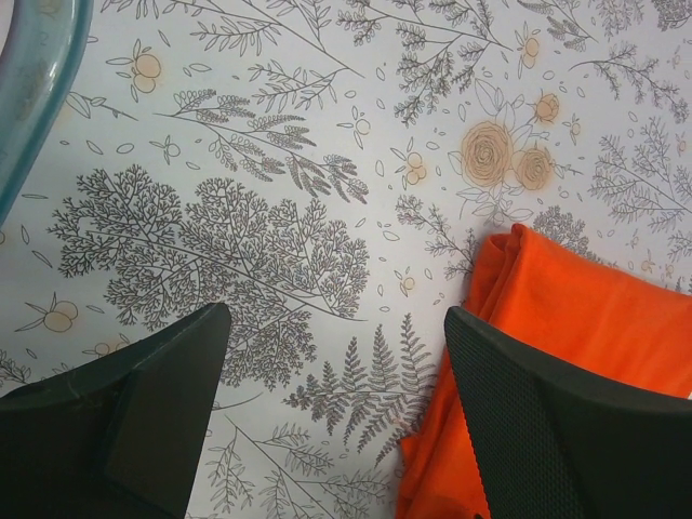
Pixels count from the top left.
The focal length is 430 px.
Q1. How much farther away does the spot at (611,221) sit than the spot at (334,397) in mm? Roughly is fine.
A1. 62

Q2. How far does the camera sit from the spot at (421,236) in mm? Roughly is fine.
A2. 252

Q3. What distance separates the spot at (159,92) from the camera in mm? Roughly is fine.
A3. 188

Q4. Is it the case that the spot at (465,440) lies farther from the camera than the spot at (220,83)?
A4. yes

Q5. Quick one: depth of the spot at (230,163) in mm? Roughly is fine.
A5. 205

